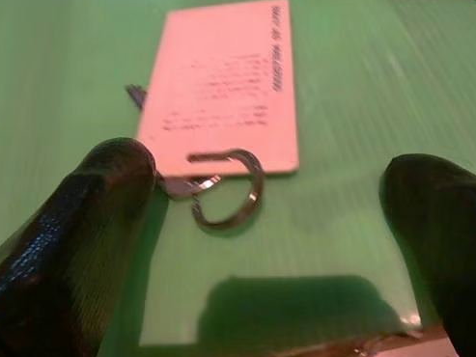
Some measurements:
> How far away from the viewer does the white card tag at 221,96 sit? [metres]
About 0.13 m.
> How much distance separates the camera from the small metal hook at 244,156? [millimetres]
About 118 mm.
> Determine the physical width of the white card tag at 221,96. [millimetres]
About 52 mm.
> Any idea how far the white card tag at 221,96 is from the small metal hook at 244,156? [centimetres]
About 3 cm.
